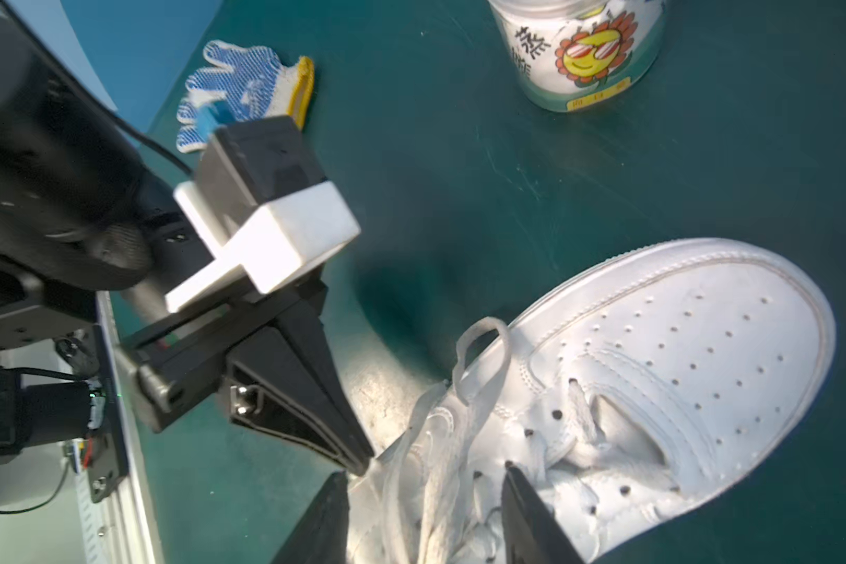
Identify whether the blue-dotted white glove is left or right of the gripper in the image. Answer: left
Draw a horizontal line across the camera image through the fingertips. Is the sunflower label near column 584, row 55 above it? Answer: yes
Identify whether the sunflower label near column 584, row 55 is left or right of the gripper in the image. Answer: right
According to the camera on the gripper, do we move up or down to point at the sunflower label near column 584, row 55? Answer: up
